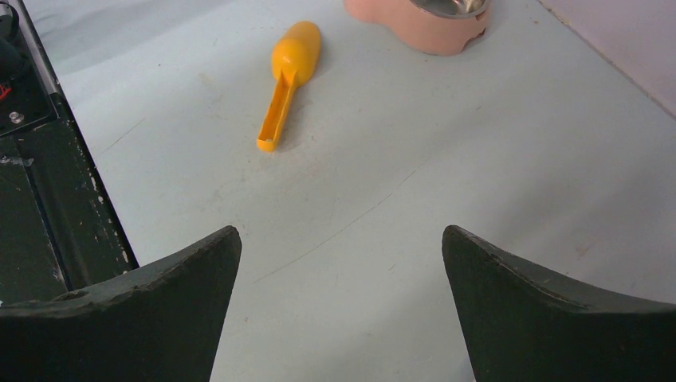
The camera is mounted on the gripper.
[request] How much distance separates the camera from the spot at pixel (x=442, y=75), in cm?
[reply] It's about 49.4 cm away.
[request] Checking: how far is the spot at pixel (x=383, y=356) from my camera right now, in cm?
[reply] Estimated at 34.6 cm.
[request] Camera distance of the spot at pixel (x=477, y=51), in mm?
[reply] 517 mm or so.
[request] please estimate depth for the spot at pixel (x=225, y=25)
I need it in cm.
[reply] 50.6 cm or so.
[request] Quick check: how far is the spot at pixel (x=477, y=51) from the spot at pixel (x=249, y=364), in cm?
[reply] Around 51.8 cm.
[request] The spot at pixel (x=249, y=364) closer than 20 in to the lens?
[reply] yep
